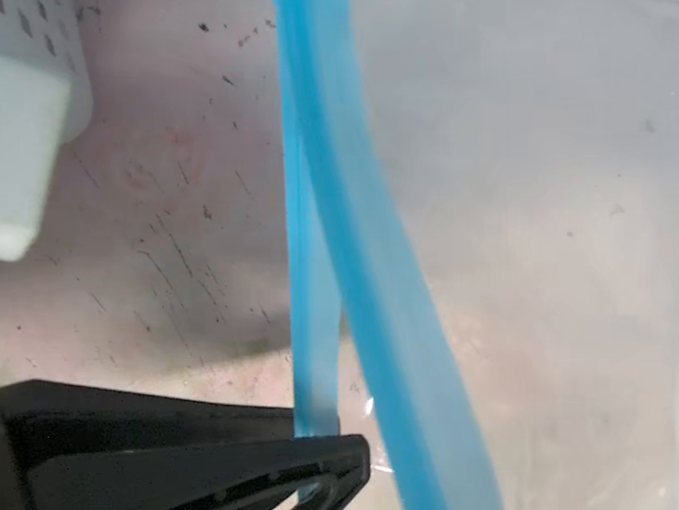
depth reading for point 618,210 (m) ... 0.201
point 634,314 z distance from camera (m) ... 0.198
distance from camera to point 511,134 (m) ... 0.214
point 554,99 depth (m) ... 0.210
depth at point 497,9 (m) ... 0.218
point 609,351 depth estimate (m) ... 0.200
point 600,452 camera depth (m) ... 0.199
